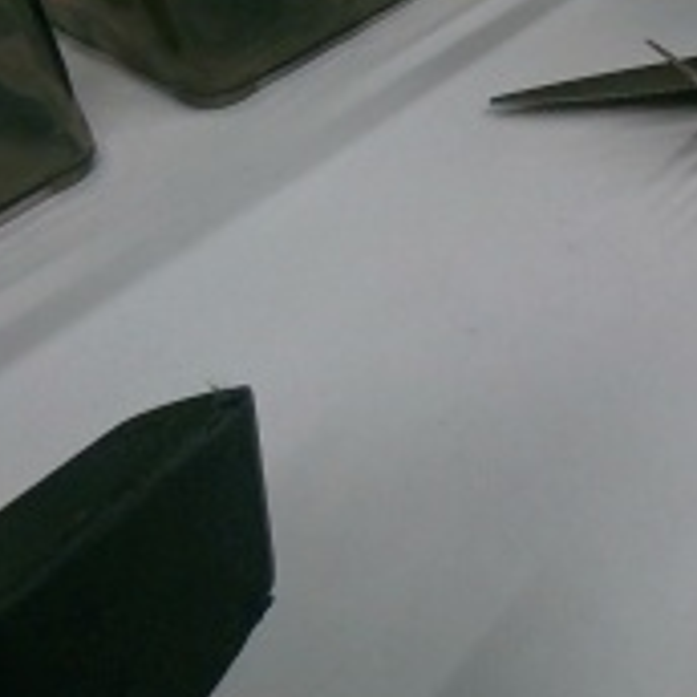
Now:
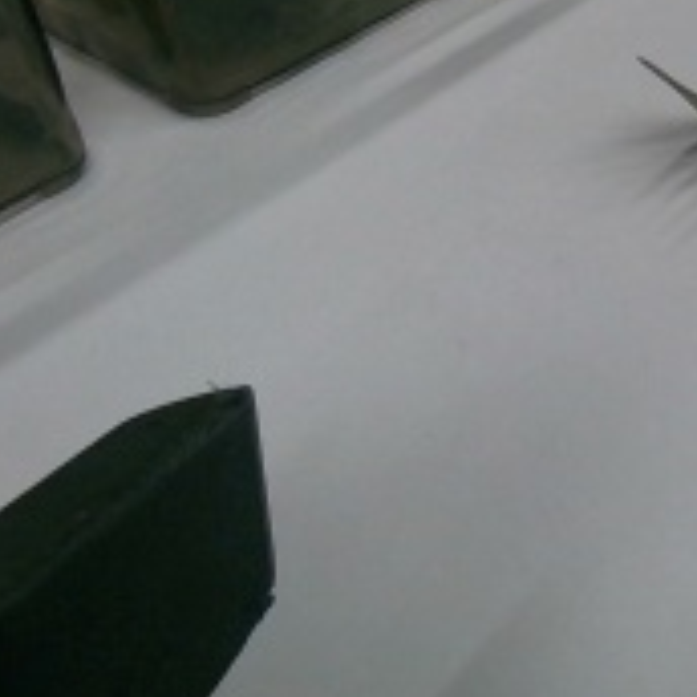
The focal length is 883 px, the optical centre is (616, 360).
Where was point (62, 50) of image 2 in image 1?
[69, 44]
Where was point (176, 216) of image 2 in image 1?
[185, 209]
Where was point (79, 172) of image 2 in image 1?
[87, 166]
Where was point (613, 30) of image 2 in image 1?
[622, 13]
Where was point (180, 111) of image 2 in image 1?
[187, 103]
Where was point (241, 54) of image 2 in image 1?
[247, 45]
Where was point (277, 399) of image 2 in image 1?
[285, 392]
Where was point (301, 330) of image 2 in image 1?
[312, 320]
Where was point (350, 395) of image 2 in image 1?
[361, 384]
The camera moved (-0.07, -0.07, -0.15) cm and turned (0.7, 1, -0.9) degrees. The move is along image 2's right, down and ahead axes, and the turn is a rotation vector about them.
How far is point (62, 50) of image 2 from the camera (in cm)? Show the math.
Match in image 1: (69, 44)
Lens distortion: small
Without the rotation = (69, 44) rotated by (-0.7, -1, 0.9) degrees = (55, 44)
Disparity in x = 55 - 62 = -7 px, too small to triangulate
Depth by eye: about 21.2 cm
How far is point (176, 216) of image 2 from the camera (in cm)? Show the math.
Match in image 1: (185, 209)
Lens distortion: small
Without the rotation = (185, 209) rotated by (-0.7, -1, 0.9) degrees = (169, 212)
Disparity in x = 169 - 176 = -7 px, too small to triangulate
Depth by eye: about 18.2 cm
